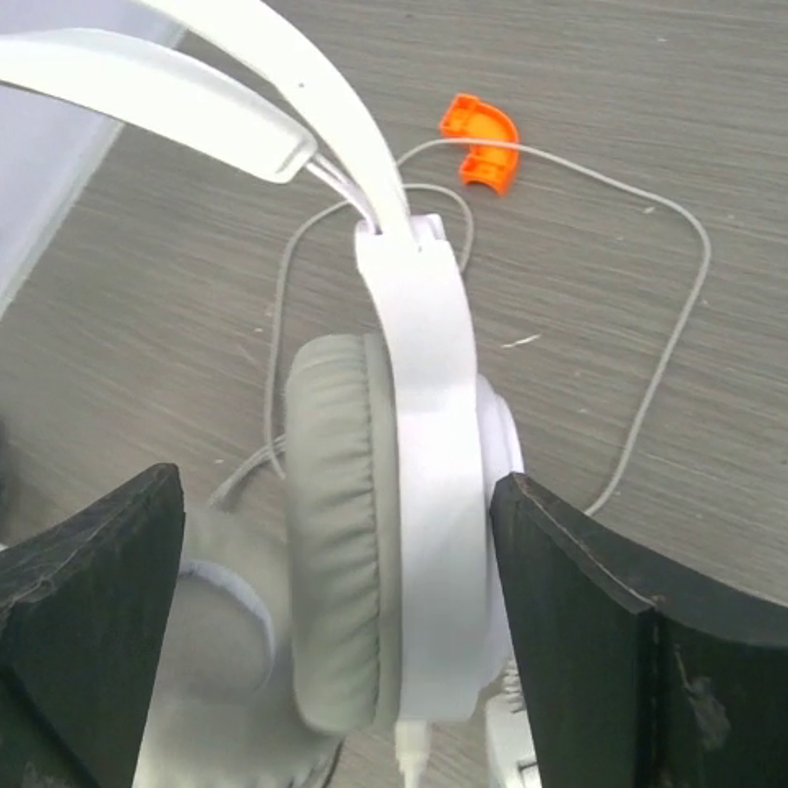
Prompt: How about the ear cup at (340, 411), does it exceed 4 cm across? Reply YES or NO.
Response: NO

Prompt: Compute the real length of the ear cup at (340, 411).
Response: About 8.7 cm

